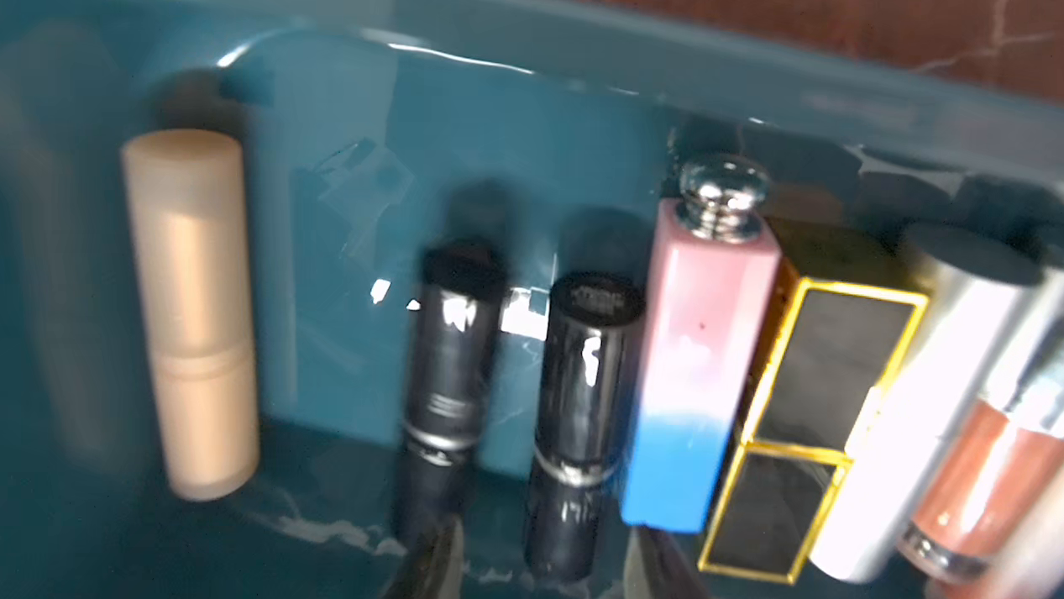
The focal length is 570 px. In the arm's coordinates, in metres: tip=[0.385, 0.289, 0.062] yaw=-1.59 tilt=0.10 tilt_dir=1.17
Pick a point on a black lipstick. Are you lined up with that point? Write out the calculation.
Black lipstick: pixel (578, 419)
Going straight down, the gripper lands at: (558, 421)
Error right in the image: about 0.004 m
Error up in the image: about 0.001 m
Image right, in the arm's axes = (cos(yaw), sin(yaw)) = (cos(-1.59), sin(-1.59)) = (-0.019, -1.000)
Image up, in the arm's axes = (-sin(yaw), cos(yaw)) = (1.000, -0.019)
Move = error right * image right + error up * image up = 0.004 * (-0.019, -1.000) + 0.001 * (1.000, -0.019) = (0.001, -0.004) m
New position = tip + move = (0.385, 0.289) + (0.001, -0.004) = (0.386, 0.285) m
Length of the move = sqrt(0.001^2 + (-0.004)^2) = 0.004 m
Lined up (within 0.02 m)? 0.004 < 0.02, so yes
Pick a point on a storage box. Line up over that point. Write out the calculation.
Storage box: pixel (538, 14)
Going straight down, the gripper lands at: (558, 421)
Error right in the image: about 0.000 m
Error up in the image: about 0.081 m
Image right, in the arm's axes = (cos(yaw), sin(yaw)) = (cos(-1.59), sin(-1.59)) = (-0.019, -1.000)
Image up, in the arm's axes = (-sin(yaw), cos(yaw)) = (1.000, -0.019)
Move = error right * image right + error up * image up = 0.000 * (-0.019, -1.000) + 0.081 * (1.000, -0.019) = (0.081, -0.002) m
New position = tip + move = (0.385, 0.289) + (0.081, -0.002) = (0.466, 0.287) m
Length of the move = sqrt(0.081^2 + (-0.002)^2) = 0.081 m
Already lined up (within 0.02 m)? 0.081 >= 0.02, so no
